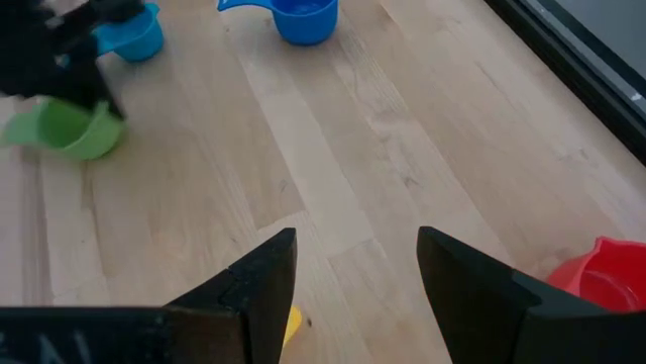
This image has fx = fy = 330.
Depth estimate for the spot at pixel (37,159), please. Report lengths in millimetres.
340 millimetres
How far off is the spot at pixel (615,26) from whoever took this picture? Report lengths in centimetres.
146.4 centimetres
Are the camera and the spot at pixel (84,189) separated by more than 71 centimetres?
no
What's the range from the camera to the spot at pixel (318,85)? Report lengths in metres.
0.356 metres
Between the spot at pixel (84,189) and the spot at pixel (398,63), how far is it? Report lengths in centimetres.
35.2 centimetres
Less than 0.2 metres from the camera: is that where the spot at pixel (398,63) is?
no
